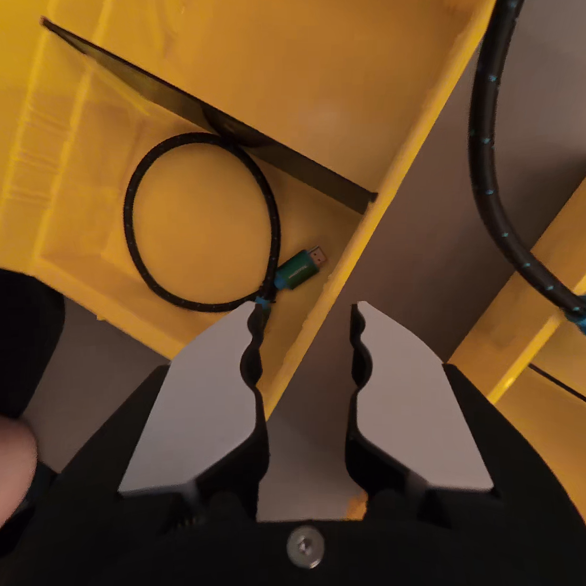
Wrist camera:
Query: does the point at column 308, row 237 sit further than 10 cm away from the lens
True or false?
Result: true
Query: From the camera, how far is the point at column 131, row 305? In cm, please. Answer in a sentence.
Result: From where the picture was taken, the point at column 131, row 305 is about 24.0 cm away.
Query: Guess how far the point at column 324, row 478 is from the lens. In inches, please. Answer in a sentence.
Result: The camera is separated from the point at column 324, row 478 by 10.0 in.
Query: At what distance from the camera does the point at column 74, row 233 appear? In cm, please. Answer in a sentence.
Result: The estimated depth of the point at column 74, row 233 from the camera is 25.8 cm.
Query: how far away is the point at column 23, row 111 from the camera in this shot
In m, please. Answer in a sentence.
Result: The range from the camera to the point at column 23, row 111 is 0.200 m.
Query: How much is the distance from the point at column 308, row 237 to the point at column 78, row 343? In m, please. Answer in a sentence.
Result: The segment joining the point at column 308, row 237 and the point at column 78, row 343 has a length of 0.235 m.
